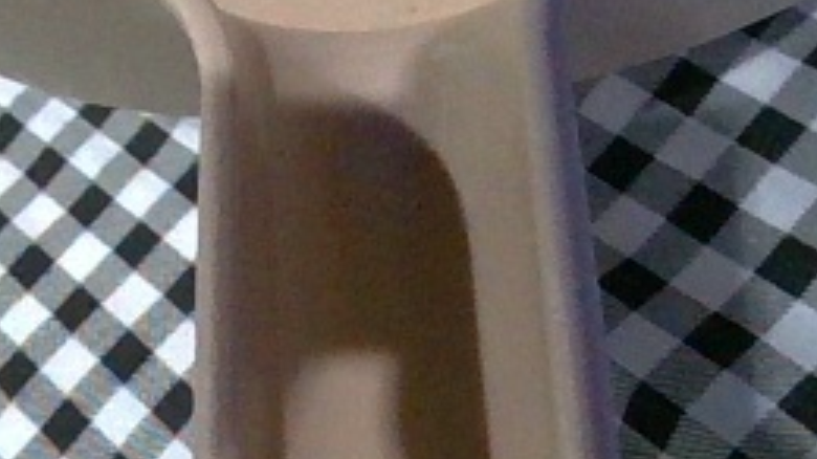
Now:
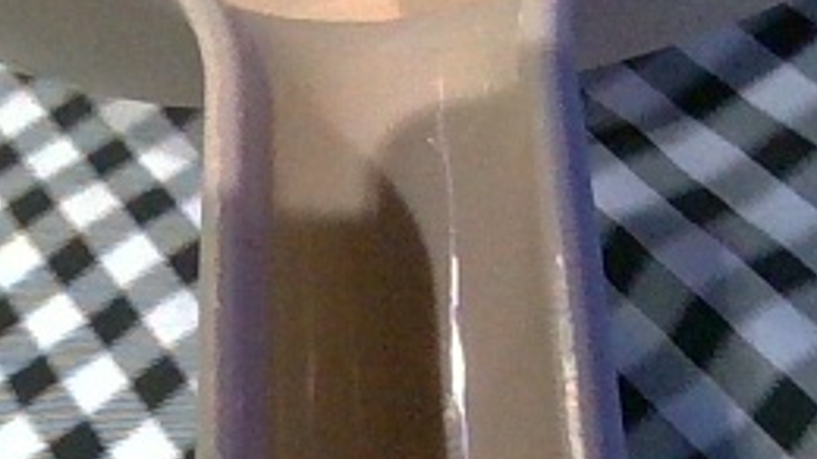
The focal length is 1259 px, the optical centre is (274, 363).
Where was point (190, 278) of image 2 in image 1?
[26, 278]
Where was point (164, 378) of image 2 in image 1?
[17, 367]
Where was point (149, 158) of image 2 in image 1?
out of view
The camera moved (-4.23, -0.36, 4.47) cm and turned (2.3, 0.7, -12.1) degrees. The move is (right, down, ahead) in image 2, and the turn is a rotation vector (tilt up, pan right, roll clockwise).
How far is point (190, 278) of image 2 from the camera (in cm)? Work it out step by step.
Match in image 1: (26, 278)
Lens distortion: small
With the camera's turn undone = (26, 278) rotated by (-2.3, -0.7, 12.1) degrees = (29, 276)
Disparity in x = 29 - 190 = -161 px
Pixels from centre = 29 - 274 = -245 px
Depth = (focal length * move right - pixels from centre * move ahead) / disparity = (1259 * (-4.23) - (-245) * 4.47) / (-161) = (-5325.57 - (-1095.15)) / (-161) = -4230.42 / (-161) = 26.3 cm
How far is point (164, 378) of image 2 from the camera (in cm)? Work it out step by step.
Match in image 1: (17, 367)
Lens distortion: small
With the camera's turn undone = (17, 367) rotated by (-2.3, -0.7, 12.1) degrees = (1, 362)
Disparity in x = 1 - 164 = -163 px
Pixels from centre = 1 - 274 = -273 px
Depth = (focal length * move right - pixels from centre * move ahead) / disparity = (1259 * (-4.23) - (-273) * 4.47) / (-163) = (-5325.57 - (-1220.31)) / (-163) = -4105.26 / (-163) = 25.2 cm
